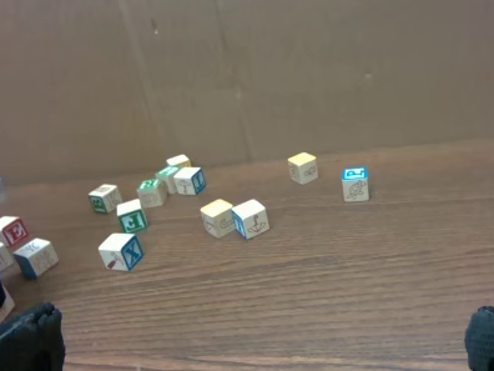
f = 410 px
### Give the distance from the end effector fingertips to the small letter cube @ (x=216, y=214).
37.5 cm

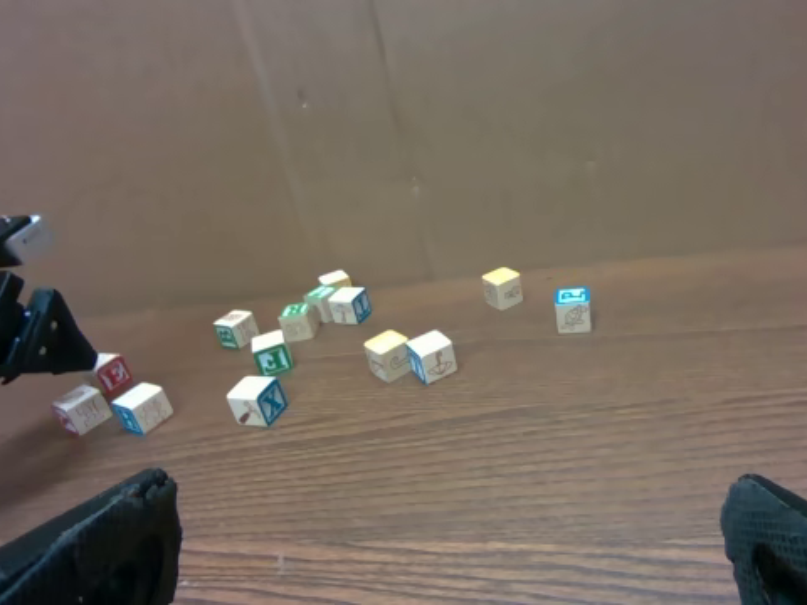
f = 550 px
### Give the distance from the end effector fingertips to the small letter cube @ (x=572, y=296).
40.1 cm

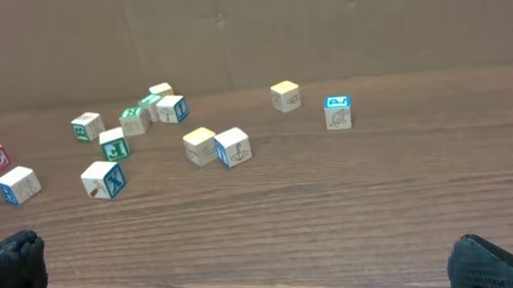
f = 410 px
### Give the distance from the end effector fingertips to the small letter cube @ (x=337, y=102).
40.1 cm

